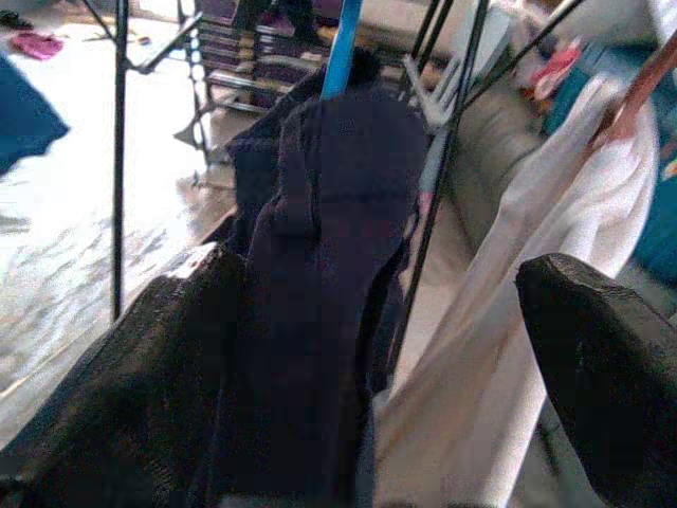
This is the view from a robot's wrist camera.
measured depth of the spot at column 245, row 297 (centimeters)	9.9
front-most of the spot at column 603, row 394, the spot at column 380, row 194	spot at column 603, row 394
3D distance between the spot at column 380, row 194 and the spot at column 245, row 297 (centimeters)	4.1
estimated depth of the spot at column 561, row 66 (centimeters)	104.5
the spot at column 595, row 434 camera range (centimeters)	7.3
